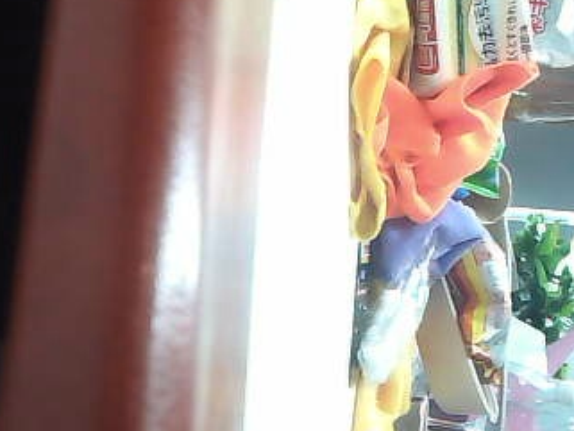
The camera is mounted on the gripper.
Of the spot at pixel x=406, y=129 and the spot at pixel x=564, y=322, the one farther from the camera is the spot at pixel x=564, y=322.
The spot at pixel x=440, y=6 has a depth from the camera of 73.2 cm.
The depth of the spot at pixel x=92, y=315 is 7.4 cm.
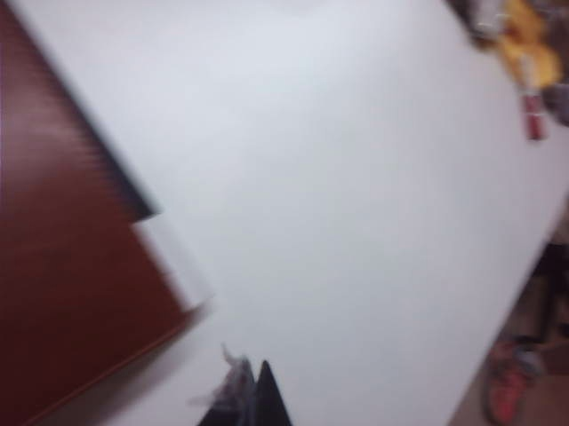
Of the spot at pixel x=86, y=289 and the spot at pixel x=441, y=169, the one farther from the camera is the spot at pixel x=441, y=169.
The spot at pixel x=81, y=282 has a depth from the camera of 16.4 cm.
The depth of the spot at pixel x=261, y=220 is 27.3 cm.
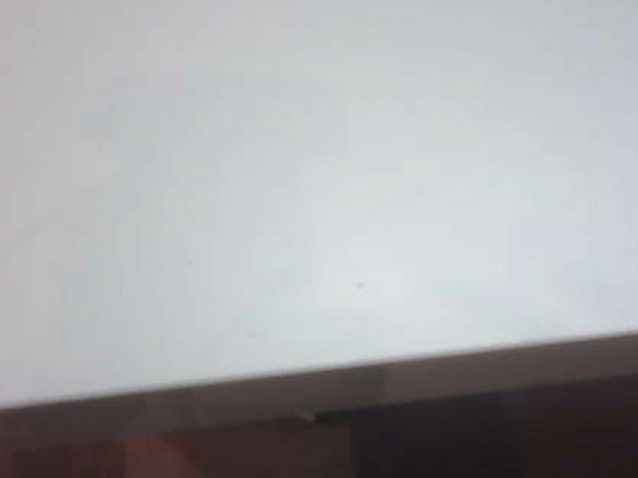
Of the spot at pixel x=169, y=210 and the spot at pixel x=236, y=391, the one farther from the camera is the spot at pixel x=169, y=210.
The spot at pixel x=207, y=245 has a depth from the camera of 20.5 cm.
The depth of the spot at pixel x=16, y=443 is 18.3 cm.
